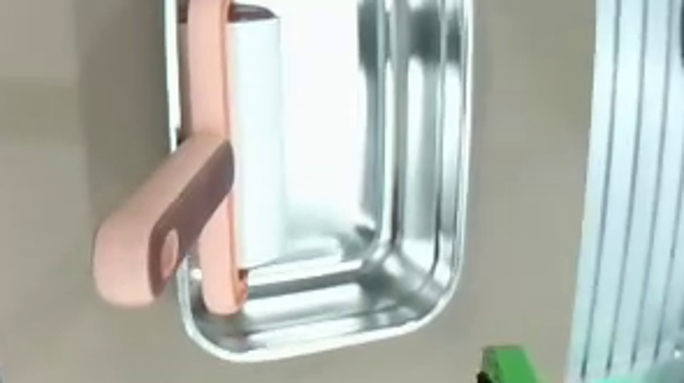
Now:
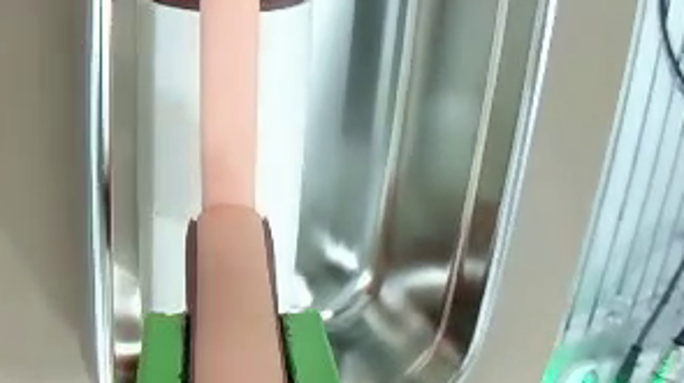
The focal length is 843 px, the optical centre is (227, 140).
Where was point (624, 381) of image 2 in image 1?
out of view
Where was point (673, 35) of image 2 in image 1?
out of view
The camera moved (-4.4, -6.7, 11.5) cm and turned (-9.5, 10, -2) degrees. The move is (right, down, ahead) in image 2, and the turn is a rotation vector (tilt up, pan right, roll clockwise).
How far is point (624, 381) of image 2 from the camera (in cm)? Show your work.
Same point in image 1: out of view, so can't triangulate
Depth by eye ≈ 62.6 cm
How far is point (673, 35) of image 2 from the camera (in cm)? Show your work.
Same point in image 1: out of view, so can't triangulate
Depth by eye ≈ 56.6 cm
